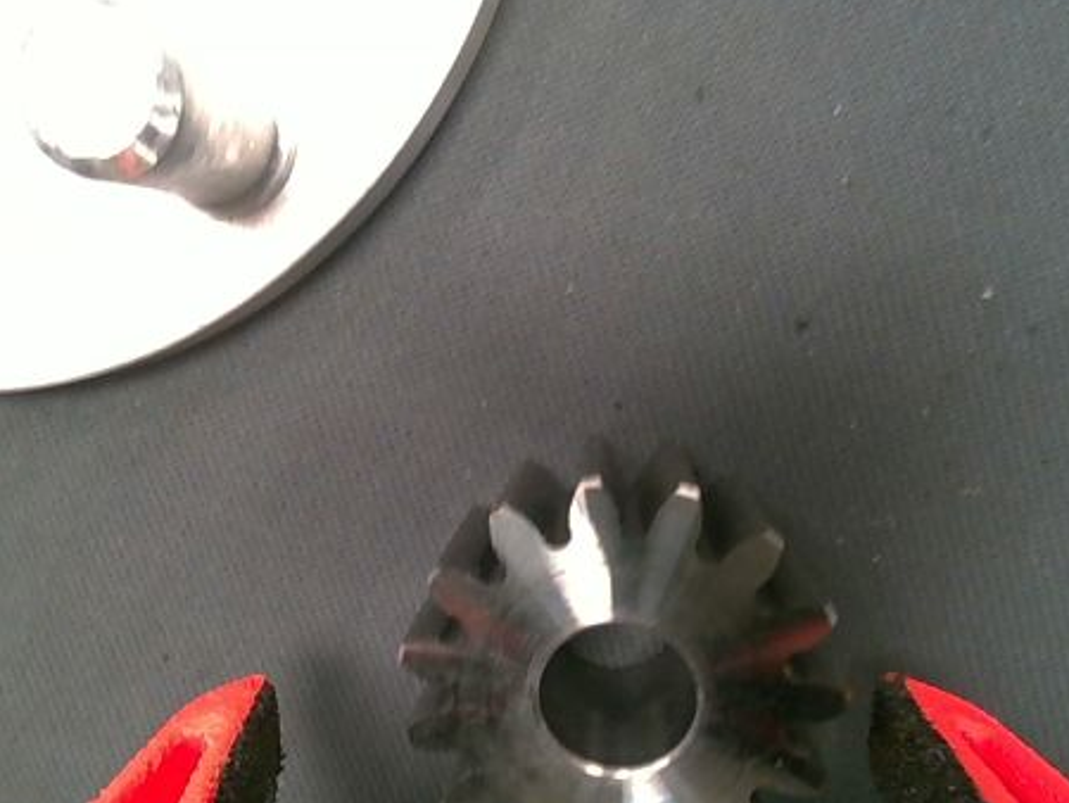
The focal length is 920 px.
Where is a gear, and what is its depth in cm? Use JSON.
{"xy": [602, 647], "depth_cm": 10.9}
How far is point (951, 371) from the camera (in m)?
0.101
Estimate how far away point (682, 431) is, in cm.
10.5
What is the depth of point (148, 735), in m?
0.121
